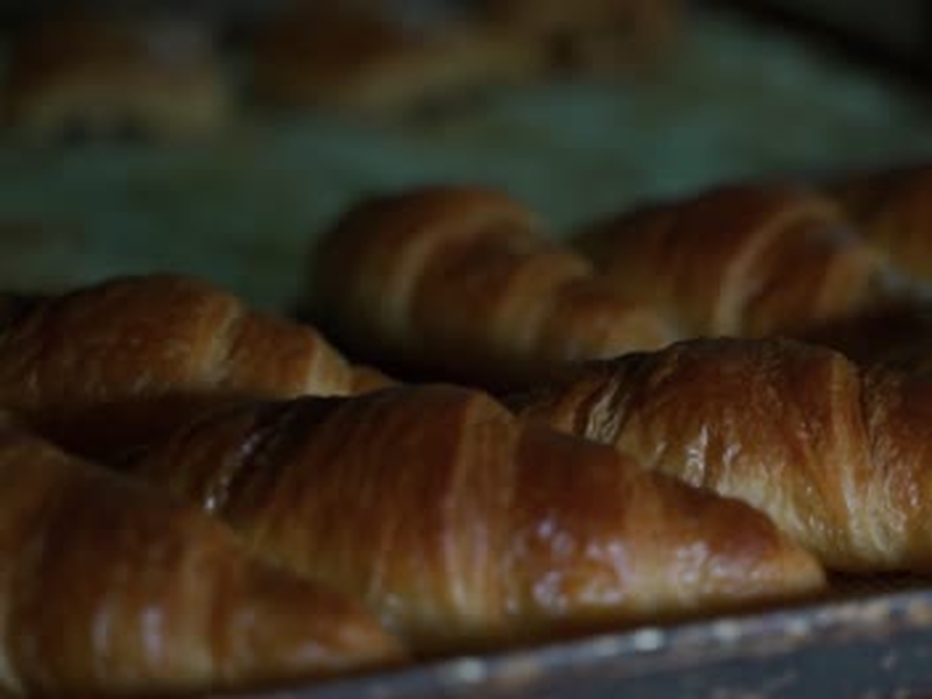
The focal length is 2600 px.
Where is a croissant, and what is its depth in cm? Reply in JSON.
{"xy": [469, 514], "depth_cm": 50.4}
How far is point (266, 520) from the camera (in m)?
0.507
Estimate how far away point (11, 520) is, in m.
0.500
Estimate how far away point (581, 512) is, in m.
0.508
